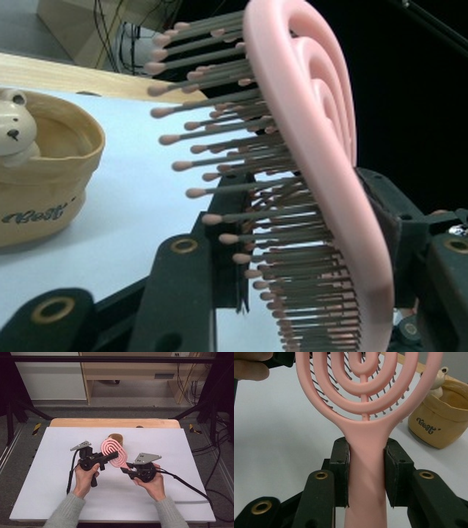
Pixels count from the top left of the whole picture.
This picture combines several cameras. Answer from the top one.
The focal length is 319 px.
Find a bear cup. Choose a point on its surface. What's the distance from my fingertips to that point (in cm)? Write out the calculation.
Where the fingertips would meet: pixel (295, 197), depth ≈ 11.4 cm
Bear cup: pixel (24, 176), depth ≈ 17.2 cm
Ahead = object depth - fingertip depth = 17.2 - 11.4 = 5.8 cm
Right of the fingertips ≈ -14.3 cm
Down from the fingertips ≈ -0.7 cm
Total distance = √(ahead² + right² + down²) = √(5.8² + (-14.3)² + (-0.7)²) = 15.4 cm
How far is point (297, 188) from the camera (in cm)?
8.5
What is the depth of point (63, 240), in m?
0.229
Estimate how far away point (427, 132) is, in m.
1.038
